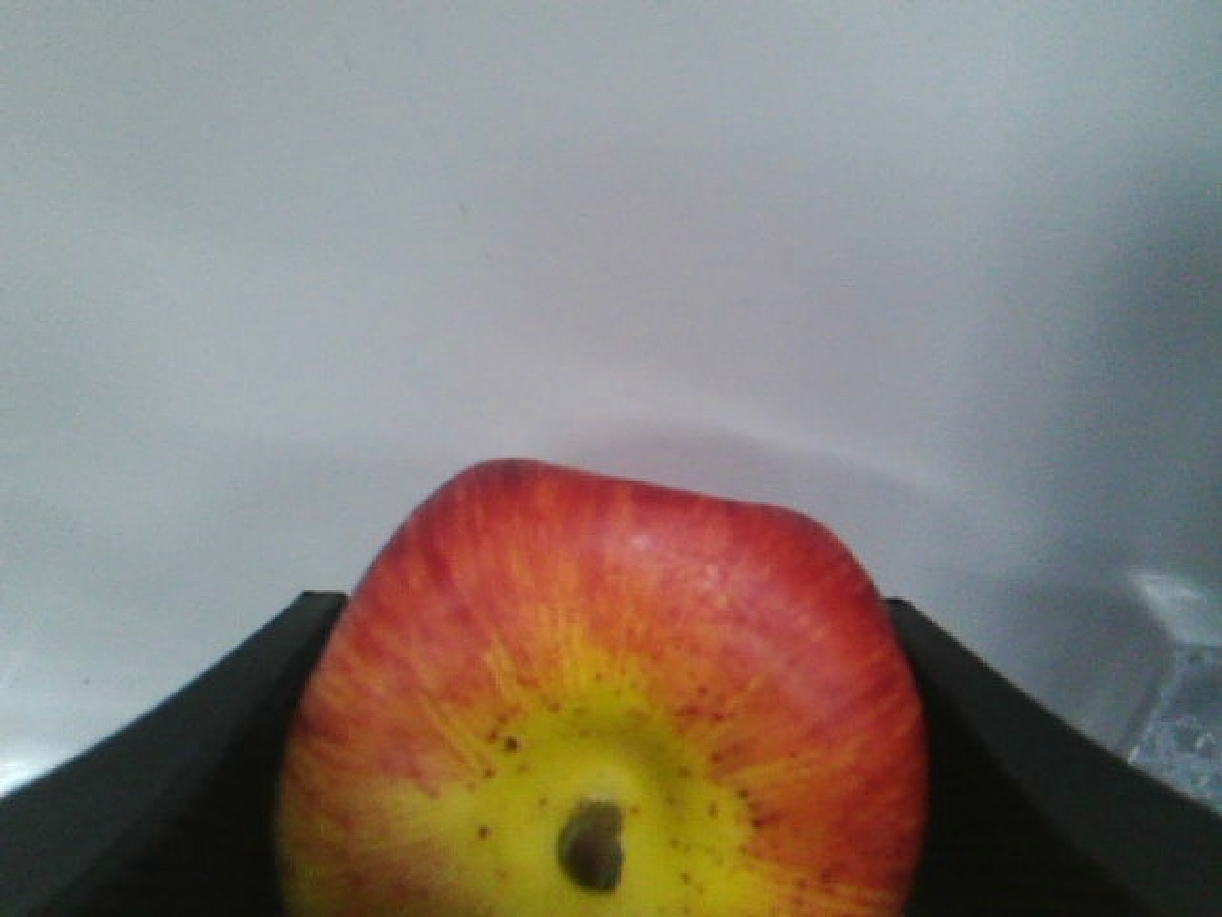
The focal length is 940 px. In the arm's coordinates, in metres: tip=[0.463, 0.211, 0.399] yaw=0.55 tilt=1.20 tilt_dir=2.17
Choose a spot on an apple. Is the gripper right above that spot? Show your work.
Apple: at (596, 692)
Spot straight below the gripper: (609, 669)
Gap right in the picture ≈ 0.002 m
Gap up in the picture ≈ -0.020 m
Picture right, in the arm's axes = (cos(yaw), sin(yaw)) = (cos(0.55), sin(0.55)) = (0.853, 0.523)
Picture up, in the arm's axes = (-sin(yaw), cos(yaw)) = (-0.523, 0.853)
Move = gap right * picture right + gap up * picture up = 0.002 * (0.853, 0.523) + (-0.020) * (-0.523, 0.853) = (0.012, -0.016) m
New position = tip + move = (0.463, 0.211) + (0.012, -0.016) = (0.475, 0.195) m
Distance to move = sqrt(0.012^2 + (-0.016)^2) = 0.02000 m
Lined up (within 0.02 m)? 0.02000 >= 0.02, so no
